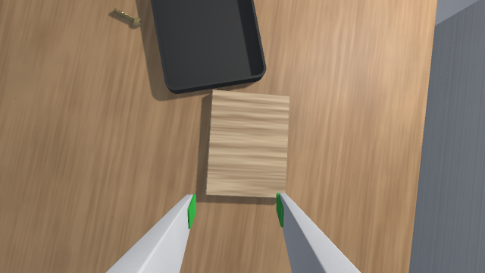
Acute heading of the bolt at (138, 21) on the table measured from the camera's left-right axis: 24 deg
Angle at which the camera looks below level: 83 deg
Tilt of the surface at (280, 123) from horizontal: 0 deg
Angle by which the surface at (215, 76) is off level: 0 deg
